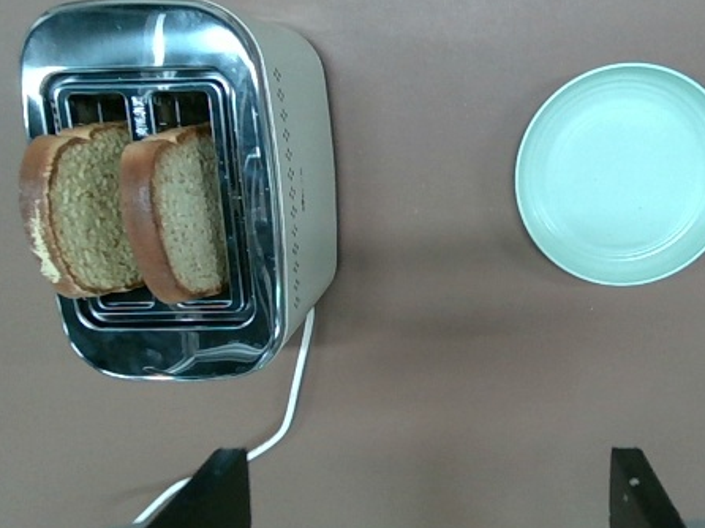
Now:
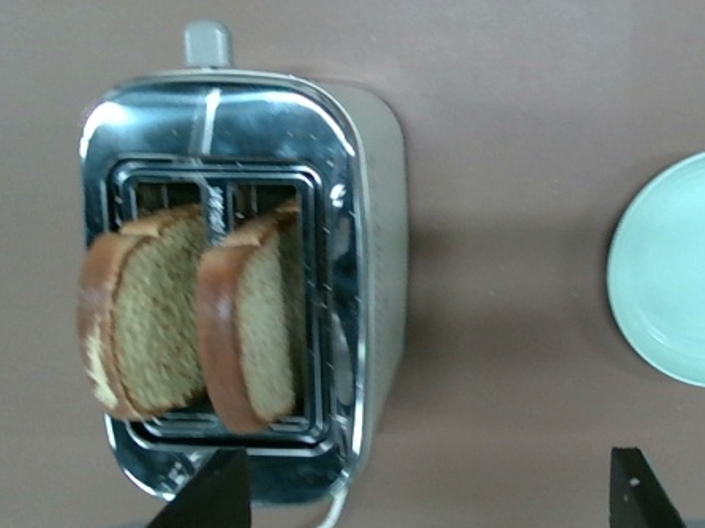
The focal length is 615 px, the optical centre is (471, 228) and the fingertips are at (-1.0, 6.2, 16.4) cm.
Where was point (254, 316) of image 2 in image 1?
[174, 200]
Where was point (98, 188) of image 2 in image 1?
[37, 102]
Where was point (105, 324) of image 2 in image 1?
[43, 206]
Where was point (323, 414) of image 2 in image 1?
[245, 295]
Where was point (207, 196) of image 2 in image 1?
[132, 105]
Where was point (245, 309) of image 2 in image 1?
[164, 192]
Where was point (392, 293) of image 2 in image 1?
[315, 203]
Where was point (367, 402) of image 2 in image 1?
[285, 282]
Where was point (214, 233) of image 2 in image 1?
[139, 136]
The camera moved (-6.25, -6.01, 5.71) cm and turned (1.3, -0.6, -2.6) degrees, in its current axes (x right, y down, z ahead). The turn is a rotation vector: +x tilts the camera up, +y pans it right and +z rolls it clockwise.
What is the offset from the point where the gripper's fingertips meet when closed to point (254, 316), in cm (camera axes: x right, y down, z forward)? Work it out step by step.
Match in image 1: (174, 200)
Lens distortion: small
Without the rotation = (174, 200) rotated by (-1.3, 0.6, 2.6) degrees = (183, 201)
Disparity in y = 201 - 316 = -115 px
Pixels from centre = 201 - 228 = -27 px
Depth = (focal length * move down - pixels from centre * move ahead) / disparity = (615 * (-6.01) - (-27) * 5.71) / (-115) = (-3696.15 - (-154.17)) / (-115) = -3541.98 / (-115) = 30.8 cm
Right of the camera = (x - centre x) * depth / focal length = (254 - 471) * 30.8 / 615 = -10.9 cm
Down from the camera = (y - centre y) * depth / focal length = (316 - 228) * 30.8 / 615 = 4.4 cm
From the fingertips = (right, down, depth) - fingertips = (-10.9, 4.4, 30.8) - (-1.0, 6.2, 16.4) = (-9.9, -1.8, 14.4) cm
Is that point where the fingertips would close? no
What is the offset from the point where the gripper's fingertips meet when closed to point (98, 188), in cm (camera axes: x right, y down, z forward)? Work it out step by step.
Match in image 1: (37, 102)
Lens distortion: small
Without the rotation = (37, 102) rotated by (-1.3, 0.6, 2.6) degrees = (54, 98)
Disparity in y = 98 - 188 = -90 px
Pixels from centre = 98 - 228 = -130 px
Depth = (focal length * move down - pixels from centre * move ahead) / disparity = (615 * (-6.01) - (-130) * 5.71) / (-90) = (-3696.15 - (-742.3)) / (-90) = -2953.85 / (-90) = 32.8 cm
Right of the camera ≈ -20.1 cm
Down from the camera ≈ -2.1 cm
From the fingertips = (right, down, depth) - fingertips = (-20.1, -2.1, 32.8) - (-1.0, 6.2, 16.4) = (-19.1, -8.3, 16.4) cm
Is that point where the fingertips would close? no
